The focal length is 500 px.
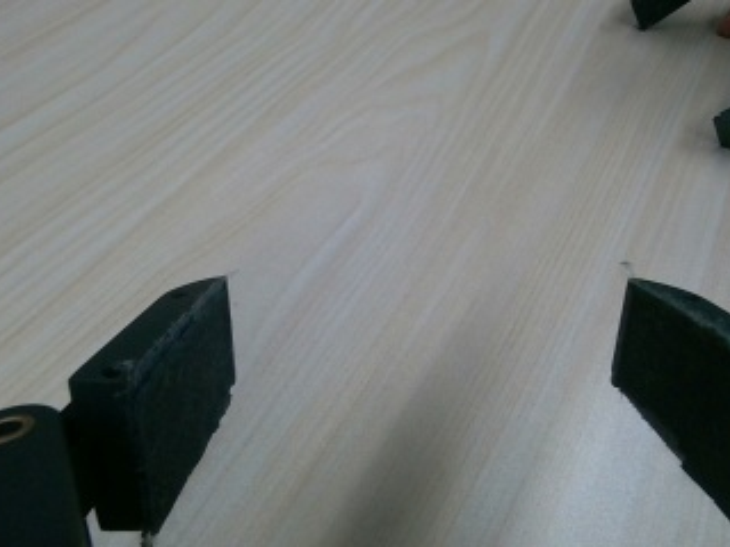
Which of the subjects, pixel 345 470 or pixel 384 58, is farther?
pixel 384 58

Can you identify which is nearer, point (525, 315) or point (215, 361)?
point (215, 361)

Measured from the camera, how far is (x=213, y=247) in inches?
6.94

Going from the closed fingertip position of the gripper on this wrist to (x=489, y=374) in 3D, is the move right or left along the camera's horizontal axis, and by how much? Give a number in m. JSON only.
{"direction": "right", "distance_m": 0.026}

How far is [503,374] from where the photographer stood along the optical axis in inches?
6.14

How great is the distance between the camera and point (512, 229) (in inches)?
7.30

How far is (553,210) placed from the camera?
191 millimetres

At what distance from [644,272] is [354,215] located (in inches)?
4.28

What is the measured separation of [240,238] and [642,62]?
0.707 ft

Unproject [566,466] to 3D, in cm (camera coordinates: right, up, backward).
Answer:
(5.9, -5.6, -14.2)

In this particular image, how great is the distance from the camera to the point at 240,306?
165mm

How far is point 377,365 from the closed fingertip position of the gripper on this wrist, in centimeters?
4.9

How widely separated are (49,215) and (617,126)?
23.4 cm

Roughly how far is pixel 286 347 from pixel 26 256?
9.6 centimetres

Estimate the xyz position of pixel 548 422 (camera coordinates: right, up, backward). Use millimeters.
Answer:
(56, -46, -149)

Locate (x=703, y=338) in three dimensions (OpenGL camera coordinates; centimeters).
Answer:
(5.2, -1.0, -7.4)

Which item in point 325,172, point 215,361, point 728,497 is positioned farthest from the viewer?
point 325,172

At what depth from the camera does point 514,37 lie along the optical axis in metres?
0.248

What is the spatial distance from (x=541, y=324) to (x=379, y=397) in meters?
0.061

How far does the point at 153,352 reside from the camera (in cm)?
7.1

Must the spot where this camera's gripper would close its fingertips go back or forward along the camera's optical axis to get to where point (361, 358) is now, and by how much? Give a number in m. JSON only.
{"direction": "forward", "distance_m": 0.044}

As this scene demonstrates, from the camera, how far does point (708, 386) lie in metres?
0.073

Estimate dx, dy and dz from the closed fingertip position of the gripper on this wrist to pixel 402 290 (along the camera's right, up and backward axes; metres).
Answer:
(0.000, 0.002, -0.057)

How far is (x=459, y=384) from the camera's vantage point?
15.4 cm

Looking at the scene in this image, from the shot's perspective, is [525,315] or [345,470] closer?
[345,470]

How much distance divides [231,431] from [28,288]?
8.5 cm

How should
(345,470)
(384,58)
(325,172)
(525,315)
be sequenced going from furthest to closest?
(384,58) → (325,172) → (525,315) → (345,470)
